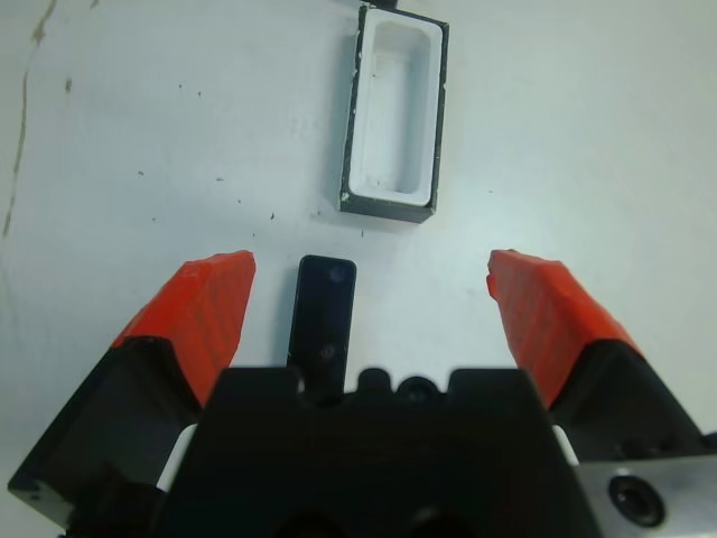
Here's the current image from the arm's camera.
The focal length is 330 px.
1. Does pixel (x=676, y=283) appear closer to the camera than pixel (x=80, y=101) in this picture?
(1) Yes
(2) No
(2)
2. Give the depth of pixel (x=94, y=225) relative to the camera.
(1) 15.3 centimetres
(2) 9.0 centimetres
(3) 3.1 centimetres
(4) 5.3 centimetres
(1)
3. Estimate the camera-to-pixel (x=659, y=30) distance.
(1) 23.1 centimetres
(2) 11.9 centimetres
(1)
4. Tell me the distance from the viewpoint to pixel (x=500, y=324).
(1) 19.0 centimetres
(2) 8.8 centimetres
(1)
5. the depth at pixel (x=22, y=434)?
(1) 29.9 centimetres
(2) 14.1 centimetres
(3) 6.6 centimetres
(2)
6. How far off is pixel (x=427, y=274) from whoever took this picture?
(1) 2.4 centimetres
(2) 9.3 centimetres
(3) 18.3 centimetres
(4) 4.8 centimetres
(3)
